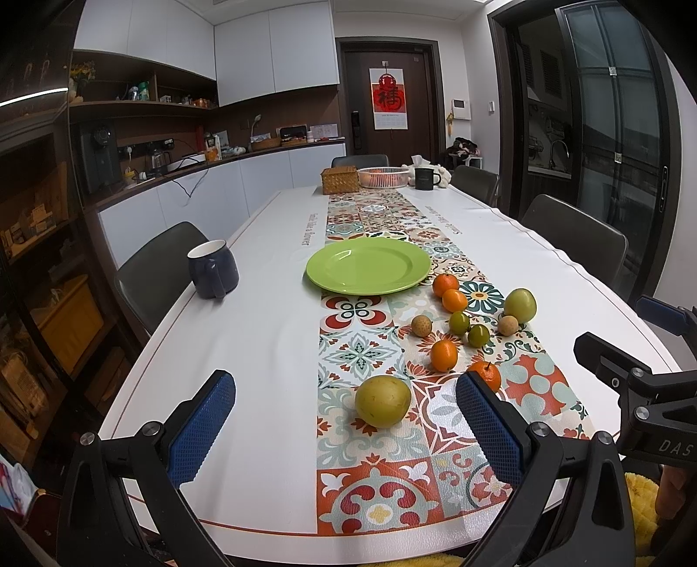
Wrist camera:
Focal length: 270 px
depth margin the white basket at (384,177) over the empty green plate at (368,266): 62 centimeters
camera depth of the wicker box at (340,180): 108 centimeters
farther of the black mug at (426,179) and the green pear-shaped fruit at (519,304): the black mug
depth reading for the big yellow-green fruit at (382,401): 21 centimeters
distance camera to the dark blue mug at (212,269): 41 centimeters
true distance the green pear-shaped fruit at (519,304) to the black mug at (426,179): 92 centimeters
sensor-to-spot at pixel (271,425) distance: 24 centimeters
